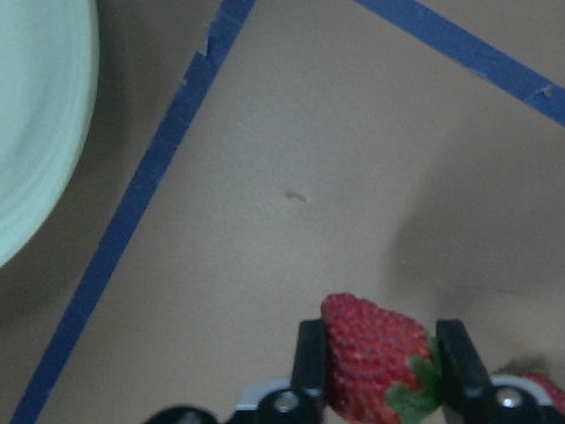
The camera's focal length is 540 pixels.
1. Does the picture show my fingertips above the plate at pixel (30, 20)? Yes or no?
No.
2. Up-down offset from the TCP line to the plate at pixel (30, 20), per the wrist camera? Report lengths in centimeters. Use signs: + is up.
10.2
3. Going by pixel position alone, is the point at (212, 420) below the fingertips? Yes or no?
Yes.
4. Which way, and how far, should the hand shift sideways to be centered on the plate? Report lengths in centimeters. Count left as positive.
11.6
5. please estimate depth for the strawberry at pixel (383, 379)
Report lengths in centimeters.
13.5
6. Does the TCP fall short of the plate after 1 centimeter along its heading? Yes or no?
Yes.
